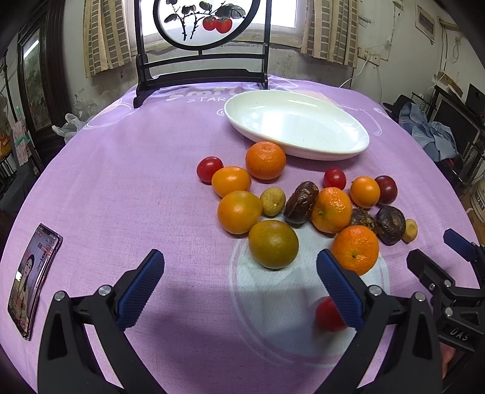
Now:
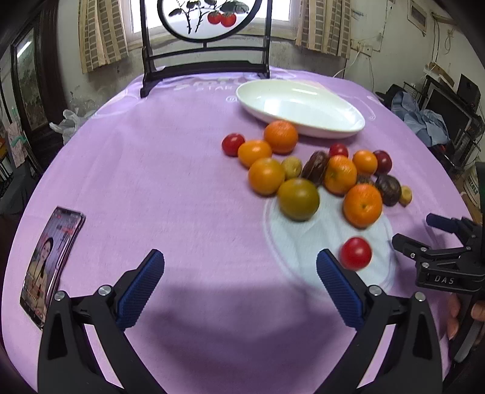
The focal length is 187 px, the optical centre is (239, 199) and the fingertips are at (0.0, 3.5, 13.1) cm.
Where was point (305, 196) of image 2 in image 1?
[279, 244]
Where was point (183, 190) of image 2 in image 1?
[150, 221]
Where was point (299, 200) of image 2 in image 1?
[271, 248]
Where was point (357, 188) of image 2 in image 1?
[349, 231]
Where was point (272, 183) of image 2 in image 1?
[243, 223]
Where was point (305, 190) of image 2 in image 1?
[280, 237]
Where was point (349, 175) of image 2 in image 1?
[341, 214]
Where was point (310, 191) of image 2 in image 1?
[286, 238]
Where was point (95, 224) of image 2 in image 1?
[69, 248]
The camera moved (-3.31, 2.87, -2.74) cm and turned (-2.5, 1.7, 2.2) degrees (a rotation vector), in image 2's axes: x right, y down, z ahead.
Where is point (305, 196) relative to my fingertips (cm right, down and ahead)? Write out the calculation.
Match in image 1: (279, 244)
Lens distortion: small
With the camera's turn undone = (279, 244) rotated by (2.5, -1.7, -2.2) degrees = (274, 234)
Shift in y = 234 - 196 = 38 px
Pixels from centre = 234 - 199 = 35 px
Depth = (focal length * move down - pixels from centre * move ahead) / shift = (187 * 2.87 - 35 * (-2.74)) / 38 = (536.69 - (-95.9)) / 38 = 632.59 / 38 = 16.6 cm
Right of the camera ≈ 6.1 cm
Down from the camera ≈ -0.3 cm
From the fingertips = (right, down, depth) - fingertips = (6.1, -0.3, 16.6) - (0.0, 3.5, 13.1) = (6.1, -3.8, 3.5) cm
Would the fingertips close on that exact spot? no
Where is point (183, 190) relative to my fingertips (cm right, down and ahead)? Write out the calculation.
Match in image 1: (150, 221)
Lens distortion: too large to triangulate
Depth ≈ 19.8 cm
Right of the camera ≈ -6.1 cm
Down from the camera ≈ -1.1 cm
From the fingertips = (right, down, depth) - fingertips = (-6.1, -1.1, 19.8) - (0.0, 3.5, 13.1) = (-6.1, -4.6, 6.7) cm
Would the fingertips close on that exact spot? no
